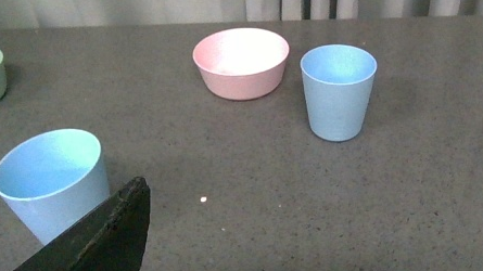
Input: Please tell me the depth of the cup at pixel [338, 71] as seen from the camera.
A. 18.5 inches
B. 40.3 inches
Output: A
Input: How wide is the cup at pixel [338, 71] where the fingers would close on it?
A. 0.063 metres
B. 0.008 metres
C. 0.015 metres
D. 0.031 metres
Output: A
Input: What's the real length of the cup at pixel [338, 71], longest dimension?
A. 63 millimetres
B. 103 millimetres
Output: B
